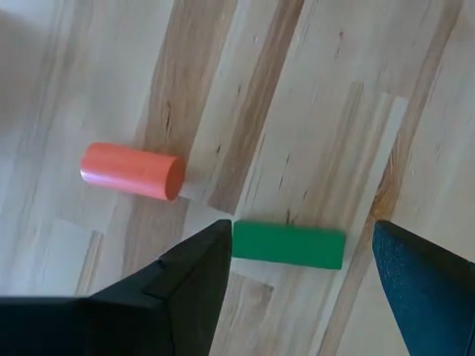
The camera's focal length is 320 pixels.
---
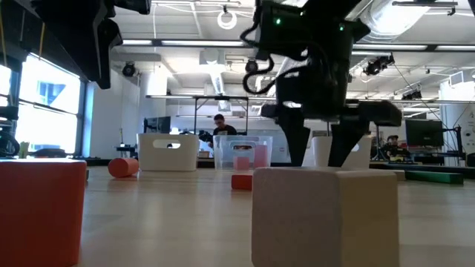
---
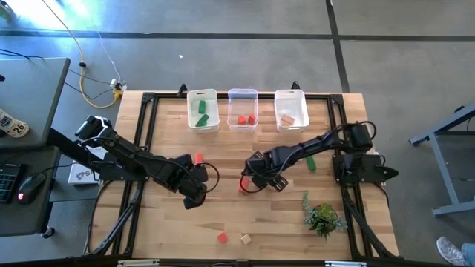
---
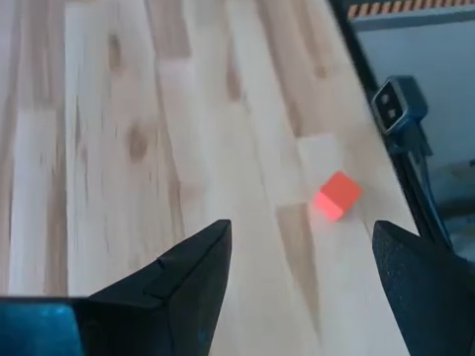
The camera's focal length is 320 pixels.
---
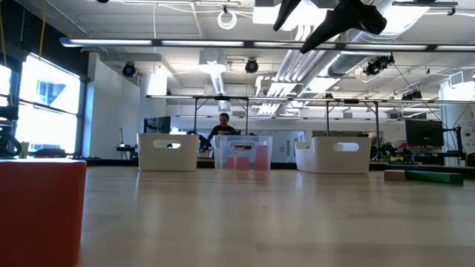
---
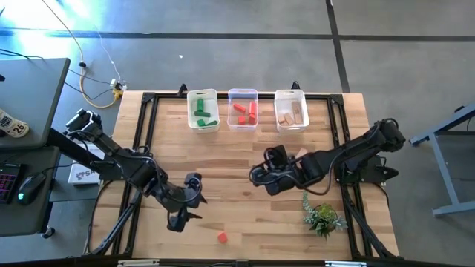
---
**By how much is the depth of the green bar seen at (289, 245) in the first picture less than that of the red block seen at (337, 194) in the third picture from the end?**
0.070 meters.

